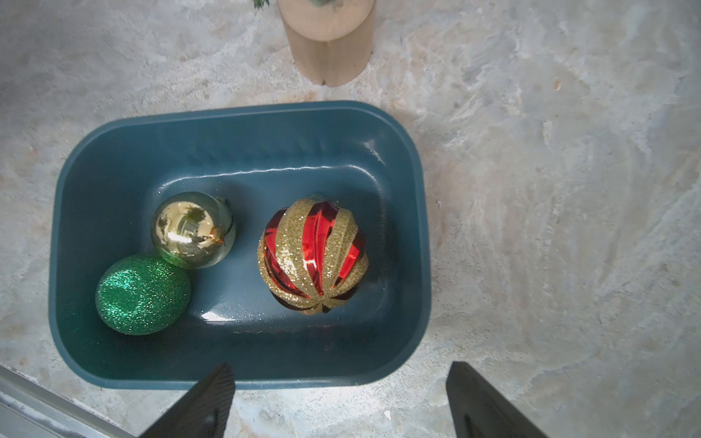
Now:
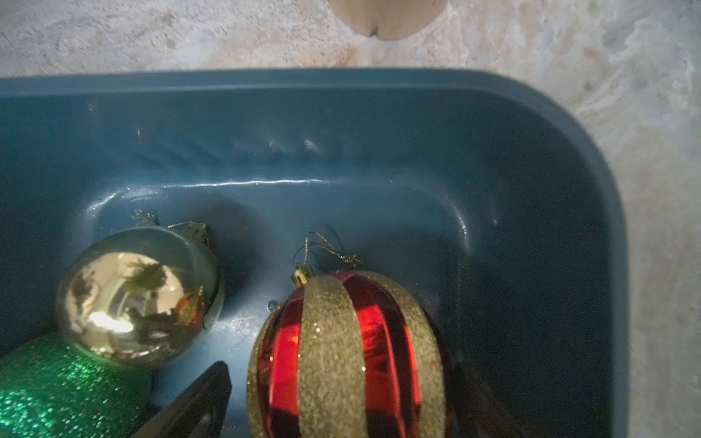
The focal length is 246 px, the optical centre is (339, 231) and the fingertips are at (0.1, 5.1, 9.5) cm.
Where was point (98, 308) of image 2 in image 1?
[171, 230]
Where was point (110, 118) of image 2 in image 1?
[173, 135]
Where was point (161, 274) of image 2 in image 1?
[202, 214]
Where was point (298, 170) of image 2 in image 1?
[280, 163]
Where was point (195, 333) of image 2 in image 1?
[219, 247]
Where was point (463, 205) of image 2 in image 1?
[378, 172]
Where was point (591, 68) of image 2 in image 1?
[457, 94]
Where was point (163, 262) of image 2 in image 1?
[203, 208]
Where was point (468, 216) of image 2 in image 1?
[381, 178]
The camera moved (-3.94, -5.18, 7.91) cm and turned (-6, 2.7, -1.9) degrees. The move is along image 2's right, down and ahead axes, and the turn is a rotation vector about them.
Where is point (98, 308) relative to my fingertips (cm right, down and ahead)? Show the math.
Match in image 1: (171, 230)
Lens distortion: small
With the camera's turn undone = (171, 230) rotated by (6, -2.7, 1.9) degrees = (153, 198)
Disparity in y = 198 - 308 = -110 px
Pixels from centre = 198 - 231 = -33 px
Depth = (focal length × move down - pixels from centre × move ahead) / disparity = (246 × (-5.18) - (-33) × 7.91) / (-110) = (-1274.28 - (-261.03)) / (-110) = -1013.25 / (-110) = 9.2 cm
Right of the camera ≈ -9.0 cm
Down from the camera ≈ 2.7 cm
From the fingertips = (right, down, depth) - fingertips = (-9.0, 2.7, 9.2) - (0.1, 5.1, 9.5) = (-9.1, -2.4, -0.3) cm
If I closed now, would that point be between the fingertips? no
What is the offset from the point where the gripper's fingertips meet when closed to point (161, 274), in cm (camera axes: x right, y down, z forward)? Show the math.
Match in image 1: (202, 214)
Lens distortion: small
With the camera's turn undone = (202, 214) rotated by (6, -2.7, 1.9) degrees = (185, 182)
Disparity in y = 182 - 274 = -92 px
Pixels from centre = 182 - 231 = -49 px
Depth = (focal length × move down - pixels from centre × move ahead) / disparity = (246 × (-5.18) - (-49) × 7.91) / (-92) = (-1274.28 - (-387.59)) / (-92) = -886.69 / (-92) = 9.6 cm
Right of the camera ≈ -7.0 cm
Down from the camera ≈ 1.5 cm
From the fingertips = (right, down, depth) - fingertips = (-7.0, 1.5, 9.6) - (0.1, 5.1, 9.5) = (-7.1, -3.6, 0.1) cm
If I closed now, would that point be between the fingertips? no
